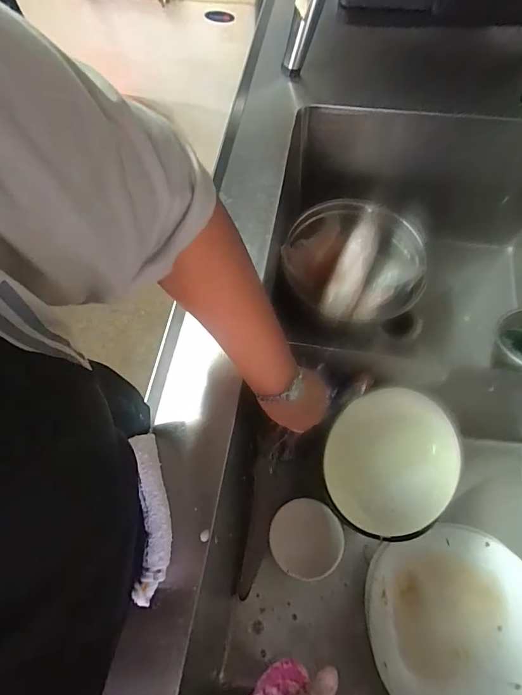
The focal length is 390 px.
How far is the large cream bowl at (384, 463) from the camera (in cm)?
55.4
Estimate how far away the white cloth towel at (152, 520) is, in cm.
35.6
